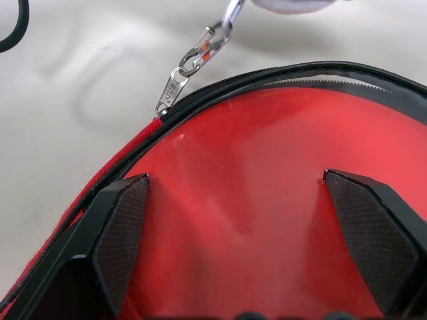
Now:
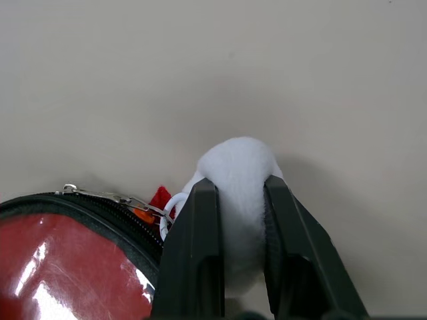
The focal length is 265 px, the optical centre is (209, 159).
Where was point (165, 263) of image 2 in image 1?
on the gripper
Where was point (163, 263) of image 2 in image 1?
on the gripper
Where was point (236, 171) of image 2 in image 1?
out of view
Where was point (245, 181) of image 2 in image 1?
out of view
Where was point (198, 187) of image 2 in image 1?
on the gripper
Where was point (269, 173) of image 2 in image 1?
out of view
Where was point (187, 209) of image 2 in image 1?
on the gripper
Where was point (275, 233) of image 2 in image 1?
on the gripper
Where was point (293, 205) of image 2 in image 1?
on the gripper
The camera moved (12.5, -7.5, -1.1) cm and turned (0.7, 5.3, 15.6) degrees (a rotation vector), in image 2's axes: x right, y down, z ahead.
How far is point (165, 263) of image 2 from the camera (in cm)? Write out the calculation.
Same point in image 1: it moves with the camera, so can't triangulate
Estimated depth ~ 6.2 cm
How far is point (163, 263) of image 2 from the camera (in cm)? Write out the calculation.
Same point in image 1: it moves with the camera, so can't triangulate
Estimated depth ~ 6.2 cm
